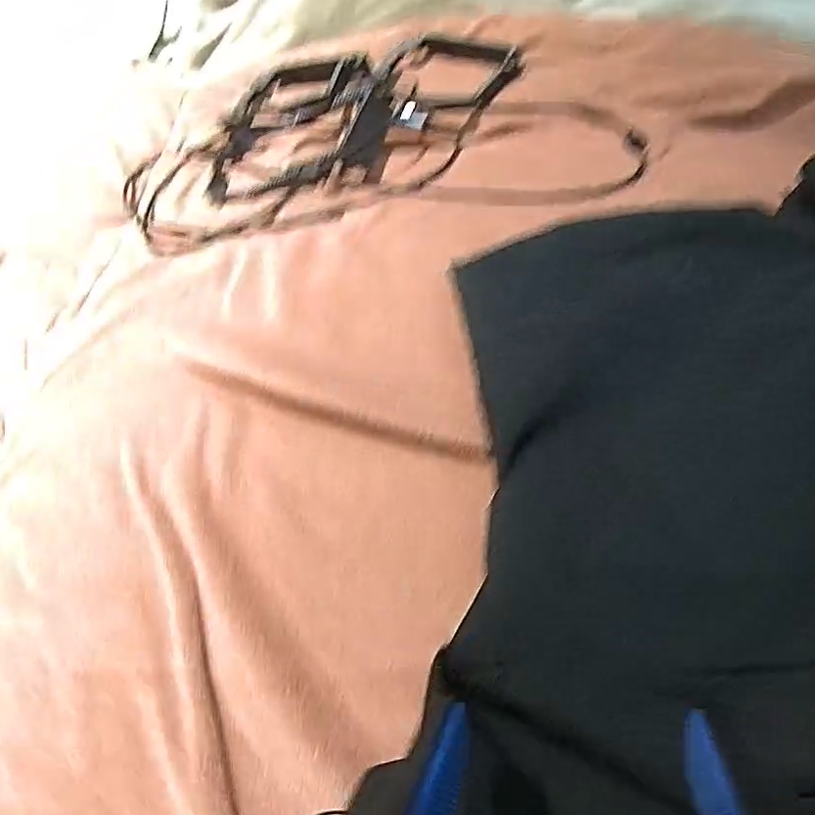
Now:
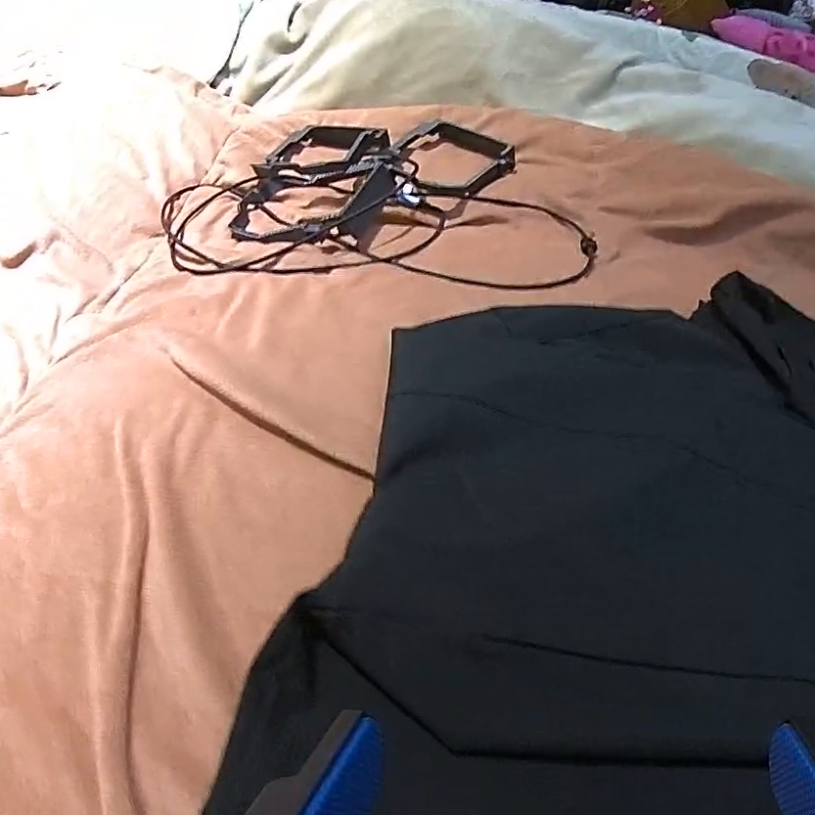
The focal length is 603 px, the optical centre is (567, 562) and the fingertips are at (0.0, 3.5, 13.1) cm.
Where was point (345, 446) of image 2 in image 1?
[432, 418]
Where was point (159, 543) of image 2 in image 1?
[217, 600]
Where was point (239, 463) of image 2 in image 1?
[294, 468]
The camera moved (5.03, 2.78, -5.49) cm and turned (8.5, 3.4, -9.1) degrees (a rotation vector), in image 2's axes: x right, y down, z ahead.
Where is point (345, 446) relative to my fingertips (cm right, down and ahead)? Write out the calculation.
Same point in image 1: (432, 418)
Lens distortion: too large to triangulate
Depth ≈ 27.6 cm
Right of the camera ≈ -10.8 cm
Down from the camera ≈ -5.7 cm
From the fingertips = (right, down, depth) - fingertips = (-10.8, -5.7, 27.6) - (0.0, 3.5, 13.1) = (-10.8, -9.2, 14.5) cm
Between the fingers? no
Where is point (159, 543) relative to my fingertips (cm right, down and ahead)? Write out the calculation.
Same point in image 1: (217, 600)
Lens distortion: significant, but it mostly cancels in the depth
With the camera's turn undone = (217, 600) rotated by (-8.5, -3.4, 9.1) degrees = (153, 632)
Shift in y = 632 - 543 = 89 px
Pixels from centre = 632 - 562 = 70 px
Depth = (focal length · move down - pixels from centre · move ahead) / shift = (603 · 2.78 - 70 · (-5.49)) / 89 = (1676.34 - (-384.3)) / 89 = 2060.64 / 89 = 23.2 cm
Right of the camera ≈ -18.8 cm
Down from the camera ≈ -0.9 cm
From the fingertips = (right, down, depth) - fingertips = (-18.8, -0.9, 23.2) - (0.0, 3.5, 13.1) = (-18.8, -4.4, 10.1) cm
Between the fingers? no
